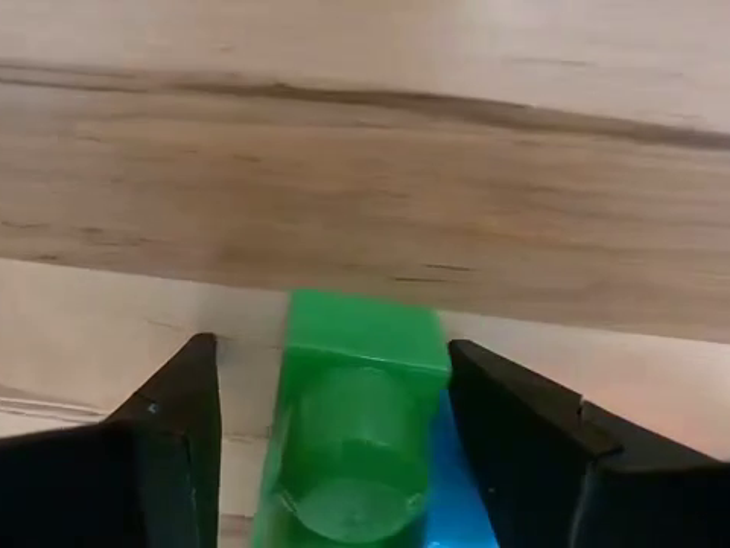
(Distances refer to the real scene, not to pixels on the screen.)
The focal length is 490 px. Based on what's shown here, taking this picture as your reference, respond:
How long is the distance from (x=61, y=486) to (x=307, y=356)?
0.165 ft

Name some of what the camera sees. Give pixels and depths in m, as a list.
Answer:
- green block (356,411): 0.083 m

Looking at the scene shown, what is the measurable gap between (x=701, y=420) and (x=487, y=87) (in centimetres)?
10.8

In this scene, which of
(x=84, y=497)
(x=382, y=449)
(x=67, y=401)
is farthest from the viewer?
(x=67, y=401)

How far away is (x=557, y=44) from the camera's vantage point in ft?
0.264

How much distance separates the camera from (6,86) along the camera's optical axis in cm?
7.9

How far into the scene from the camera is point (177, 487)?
5.8cm

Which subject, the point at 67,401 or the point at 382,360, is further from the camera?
the point at 67,401

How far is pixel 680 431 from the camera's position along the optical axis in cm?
13.6

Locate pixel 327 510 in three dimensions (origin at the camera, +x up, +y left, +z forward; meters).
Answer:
(-0.040, 0.006, 0.083)

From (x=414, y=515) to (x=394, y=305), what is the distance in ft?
0.133

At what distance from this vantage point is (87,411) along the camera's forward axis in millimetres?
126

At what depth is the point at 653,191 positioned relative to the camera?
0.314 ft

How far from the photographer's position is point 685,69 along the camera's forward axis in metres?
0.083

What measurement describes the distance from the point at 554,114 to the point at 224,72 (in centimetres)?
5.6

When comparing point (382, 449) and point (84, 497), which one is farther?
point (382, 449)

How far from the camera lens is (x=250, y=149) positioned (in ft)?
0.288

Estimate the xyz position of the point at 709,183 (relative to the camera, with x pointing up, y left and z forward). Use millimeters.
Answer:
(17, -63, 95)
